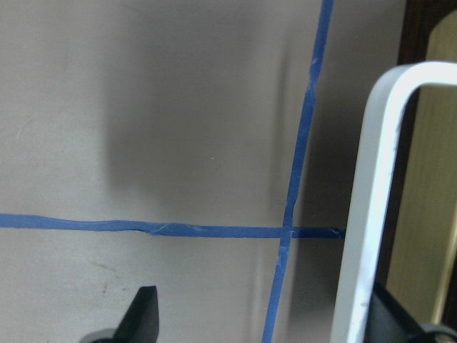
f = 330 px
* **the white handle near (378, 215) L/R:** Right
